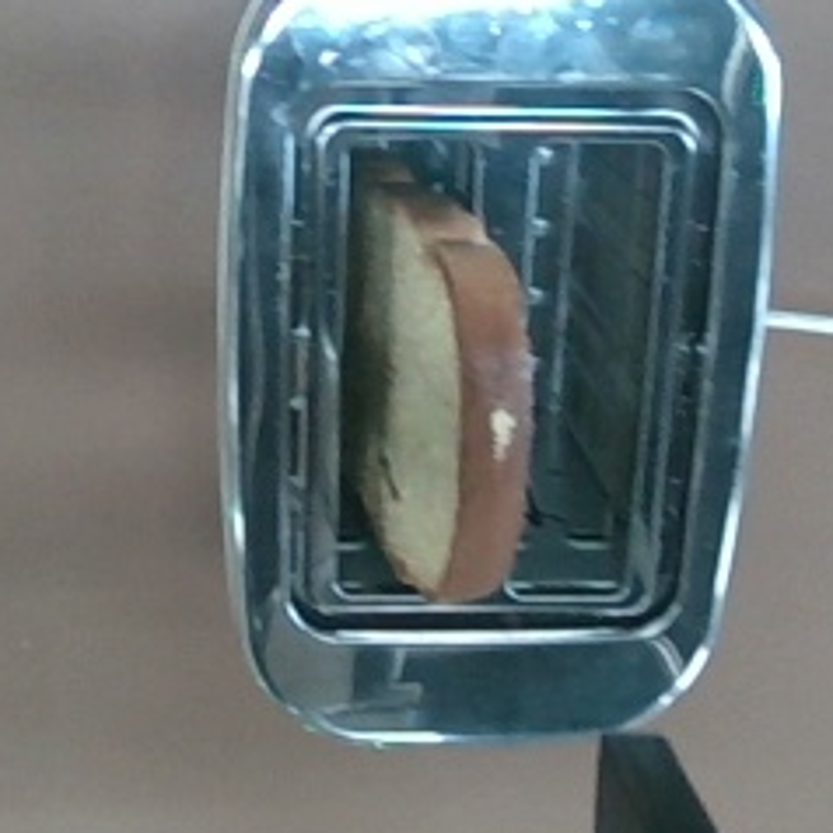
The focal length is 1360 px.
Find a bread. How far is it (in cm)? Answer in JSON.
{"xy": [439, 372], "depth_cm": 35.1}
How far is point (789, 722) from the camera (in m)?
0.63
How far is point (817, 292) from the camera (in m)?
0.58
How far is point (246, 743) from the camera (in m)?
0.63
